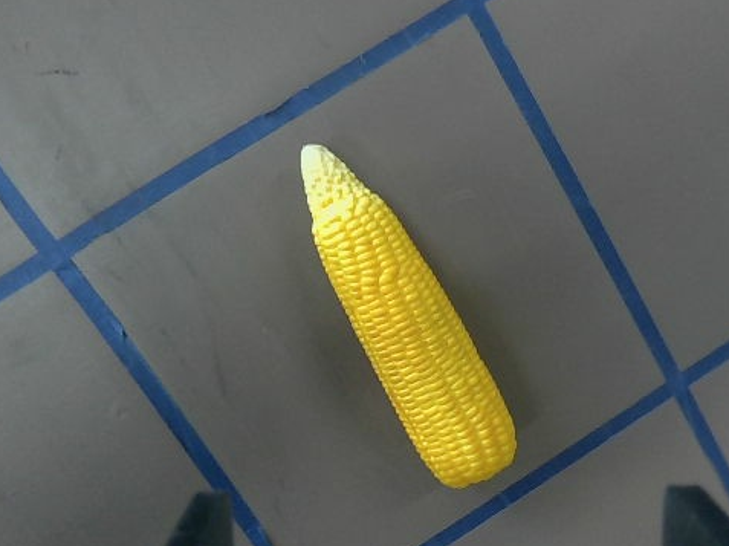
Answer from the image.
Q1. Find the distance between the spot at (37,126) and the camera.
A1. The depth is 0.335m.

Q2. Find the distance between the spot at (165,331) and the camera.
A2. The depth is 0.359m.

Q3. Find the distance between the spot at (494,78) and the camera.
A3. The depth is 0.355m.

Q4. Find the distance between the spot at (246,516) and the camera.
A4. The depth is 0.381m.

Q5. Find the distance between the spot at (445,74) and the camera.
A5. The depth is 0.352m.

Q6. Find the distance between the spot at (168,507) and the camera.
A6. The depth is 0.375m.

